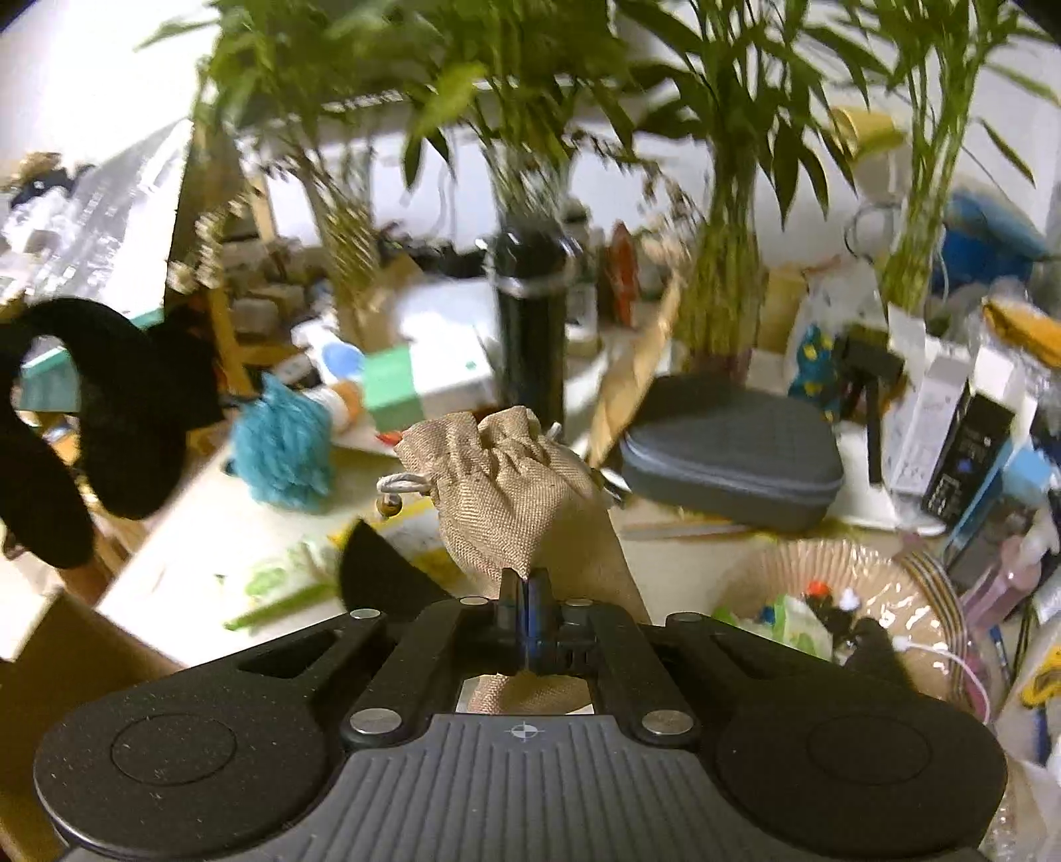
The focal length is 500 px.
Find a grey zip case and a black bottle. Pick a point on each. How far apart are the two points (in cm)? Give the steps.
Grey zip case: pixel (729, 451), depth ≈ 40.1 cm
Black bottle: pixel (534, 331), depth ≈ 41.9 cm
Offset across the image ≈ 19.7 cm
Depth offset = 41.9 - 40.1 = 1.8 cm
Total distance = √(offset across the image² + depth offset²) = √(19.7² + 1.8²) = 19.8 cm
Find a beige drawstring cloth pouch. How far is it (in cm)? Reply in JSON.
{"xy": [510, 483], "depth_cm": 15.3}
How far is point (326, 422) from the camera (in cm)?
45.3
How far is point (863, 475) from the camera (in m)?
0.472
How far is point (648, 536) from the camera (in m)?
0.440
